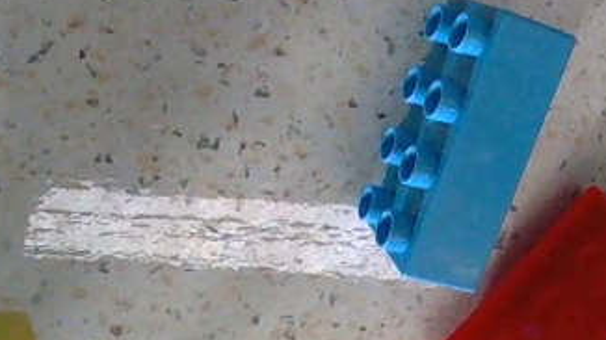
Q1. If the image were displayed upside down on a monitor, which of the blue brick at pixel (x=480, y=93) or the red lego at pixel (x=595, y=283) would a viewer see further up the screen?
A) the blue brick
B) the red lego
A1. B)

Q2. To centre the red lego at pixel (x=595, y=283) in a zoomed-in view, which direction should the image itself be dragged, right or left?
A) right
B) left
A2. B)

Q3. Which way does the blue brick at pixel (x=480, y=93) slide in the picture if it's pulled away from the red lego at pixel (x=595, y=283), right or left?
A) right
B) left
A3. B)

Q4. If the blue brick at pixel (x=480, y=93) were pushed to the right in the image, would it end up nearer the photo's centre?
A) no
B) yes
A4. A)

